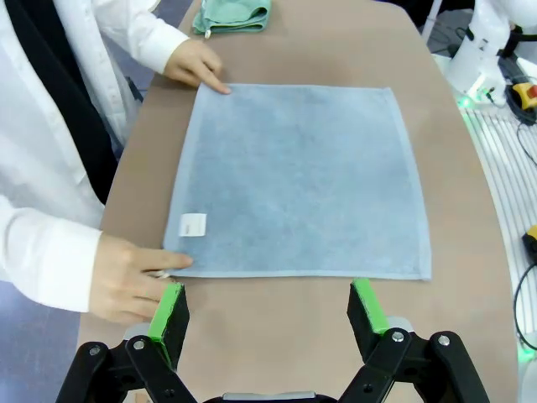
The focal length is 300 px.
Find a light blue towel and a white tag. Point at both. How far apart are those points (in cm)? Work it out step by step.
Light blue towel: pixel (299, 172), depth ≈ 42.1 cm
White tag: pixel (193, 222), depth ≈ 38.7 cm
Gap in the image plane ≈ 15.6 cm
Depth gap = 42.1 − 38.7 = 3.4 cm
Distance = √(gap in the image plane² + depth gap²) = √(15.6² + 3.4²) = 16.0 cm
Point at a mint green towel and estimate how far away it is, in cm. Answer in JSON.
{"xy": [219, 16], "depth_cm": 59.0}
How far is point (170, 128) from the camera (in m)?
0.466
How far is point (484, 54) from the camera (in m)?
0.571
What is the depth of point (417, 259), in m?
0.360
